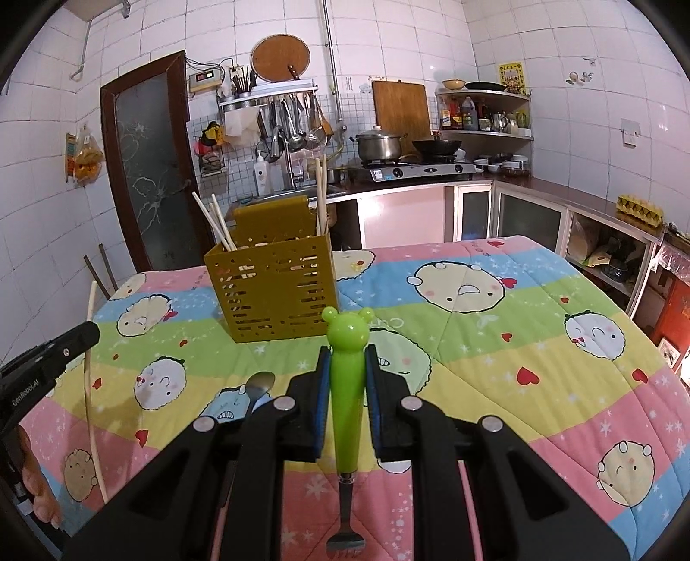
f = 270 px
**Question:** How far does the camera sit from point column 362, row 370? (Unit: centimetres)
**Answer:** approximately 11 cm

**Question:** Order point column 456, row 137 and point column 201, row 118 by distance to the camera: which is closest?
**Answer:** point column 201, row 118

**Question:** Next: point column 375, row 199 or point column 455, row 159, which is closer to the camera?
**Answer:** point column 375, row 199

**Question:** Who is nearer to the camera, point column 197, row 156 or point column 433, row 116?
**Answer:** point column 197, row 156

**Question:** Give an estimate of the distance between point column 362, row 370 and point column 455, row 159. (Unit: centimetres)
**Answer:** approximately 182 cm

